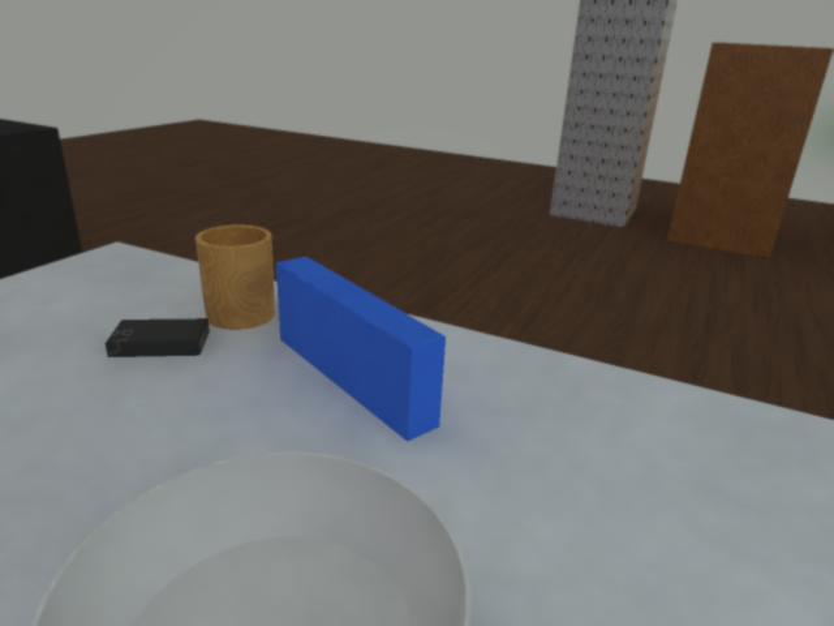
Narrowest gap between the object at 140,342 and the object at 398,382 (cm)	4.6
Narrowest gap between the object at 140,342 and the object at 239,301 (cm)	0.8
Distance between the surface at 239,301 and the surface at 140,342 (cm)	6.4
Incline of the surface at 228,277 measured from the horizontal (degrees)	90
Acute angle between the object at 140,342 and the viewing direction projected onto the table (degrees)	82
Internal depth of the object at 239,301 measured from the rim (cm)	4.9
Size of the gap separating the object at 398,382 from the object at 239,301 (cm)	2.6
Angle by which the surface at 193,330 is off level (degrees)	1
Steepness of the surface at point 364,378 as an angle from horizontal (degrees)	90
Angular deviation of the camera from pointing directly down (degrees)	65
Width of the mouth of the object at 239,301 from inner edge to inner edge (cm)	4.1
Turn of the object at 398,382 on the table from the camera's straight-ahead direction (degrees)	41
